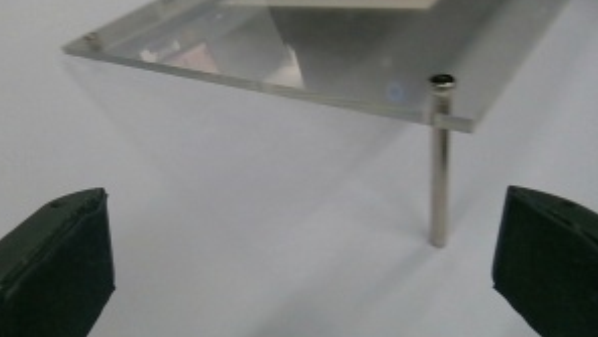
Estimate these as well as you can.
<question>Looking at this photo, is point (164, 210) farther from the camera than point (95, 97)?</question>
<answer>no</answer>
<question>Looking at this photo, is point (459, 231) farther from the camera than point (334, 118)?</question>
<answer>no</answer>
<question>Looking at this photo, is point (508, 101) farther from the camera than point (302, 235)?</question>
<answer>yes</answer>
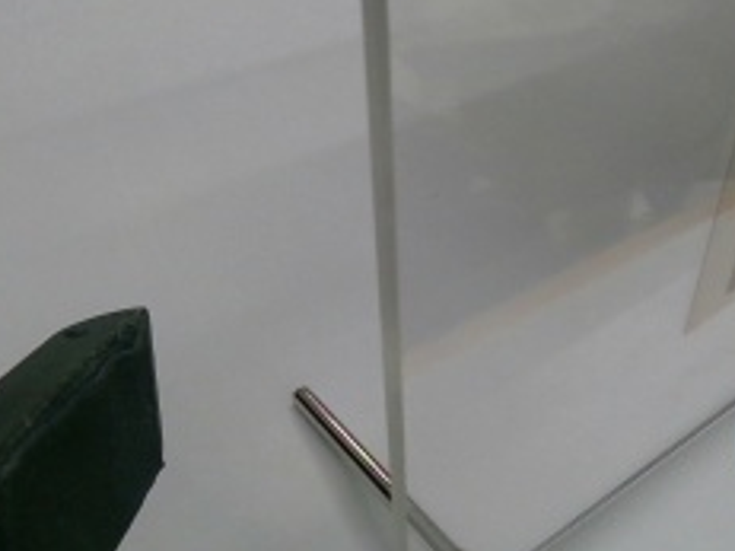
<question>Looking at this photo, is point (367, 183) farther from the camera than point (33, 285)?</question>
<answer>yes</answer>
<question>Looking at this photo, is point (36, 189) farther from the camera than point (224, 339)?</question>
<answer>yes</answer>
